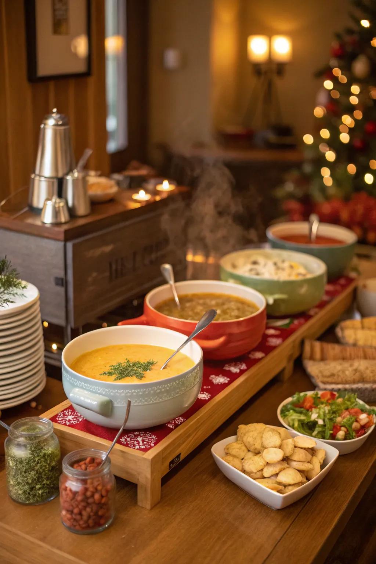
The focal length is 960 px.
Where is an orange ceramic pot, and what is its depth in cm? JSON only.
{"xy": [217, 330], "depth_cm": 188.4}
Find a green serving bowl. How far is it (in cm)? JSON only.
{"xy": [279, 288], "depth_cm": 214.9}
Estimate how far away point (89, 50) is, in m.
2.54
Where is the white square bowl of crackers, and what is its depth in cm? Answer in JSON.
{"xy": [273, 462], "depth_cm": 167.4}
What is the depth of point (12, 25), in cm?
226.8
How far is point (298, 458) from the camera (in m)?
1.69
